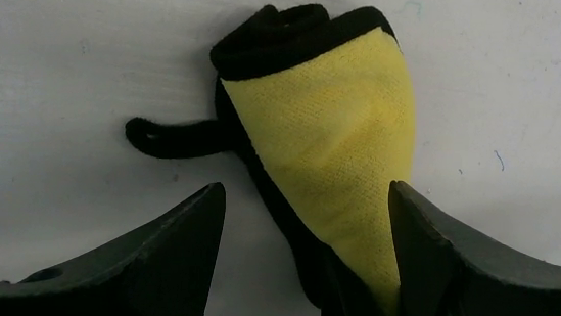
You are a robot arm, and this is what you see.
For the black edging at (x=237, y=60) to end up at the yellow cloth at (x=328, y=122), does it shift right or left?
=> right
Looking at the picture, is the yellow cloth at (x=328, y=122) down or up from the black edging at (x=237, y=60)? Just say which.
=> down
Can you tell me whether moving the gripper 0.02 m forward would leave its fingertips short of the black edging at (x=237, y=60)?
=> yes
